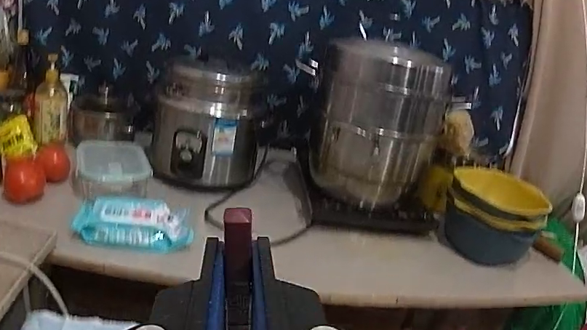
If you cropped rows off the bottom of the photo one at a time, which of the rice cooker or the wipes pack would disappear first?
The wipes pack.
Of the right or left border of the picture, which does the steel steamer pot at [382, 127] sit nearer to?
Right.
